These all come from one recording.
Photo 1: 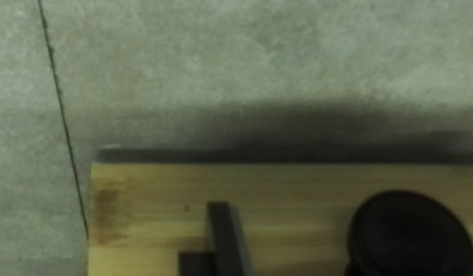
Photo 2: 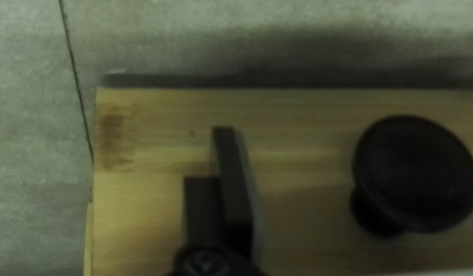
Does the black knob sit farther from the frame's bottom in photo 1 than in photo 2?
No.
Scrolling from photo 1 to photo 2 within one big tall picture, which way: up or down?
Down.
